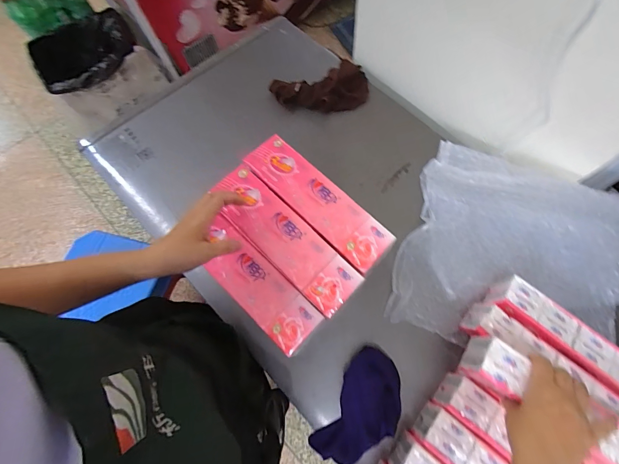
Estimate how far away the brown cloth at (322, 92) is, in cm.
72.1
